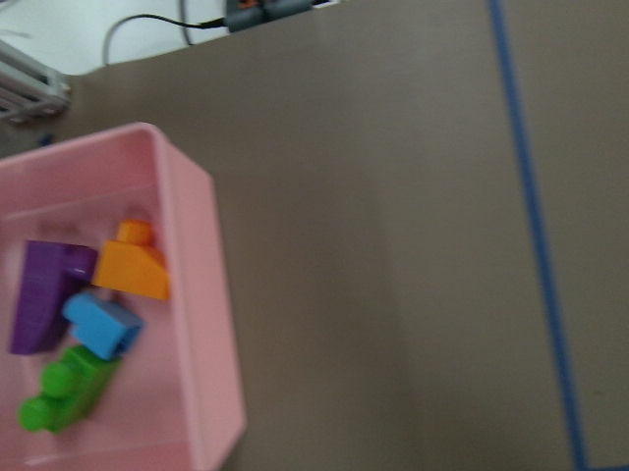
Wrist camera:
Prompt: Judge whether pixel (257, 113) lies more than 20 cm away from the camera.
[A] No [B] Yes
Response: B

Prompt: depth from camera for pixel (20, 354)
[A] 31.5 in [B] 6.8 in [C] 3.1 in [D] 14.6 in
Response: D

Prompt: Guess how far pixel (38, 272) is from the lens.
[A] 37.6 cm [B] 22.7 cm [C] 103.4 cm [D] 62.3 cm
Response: A

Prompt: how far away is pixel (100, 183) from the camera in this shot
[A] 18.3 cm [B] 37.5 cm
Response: B

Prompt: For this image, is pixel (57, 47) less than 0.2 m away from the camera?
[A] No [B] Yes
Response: A

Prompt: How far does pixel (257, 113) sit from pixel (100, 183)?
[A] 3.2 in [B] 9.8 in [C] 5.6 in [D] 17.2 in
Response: C

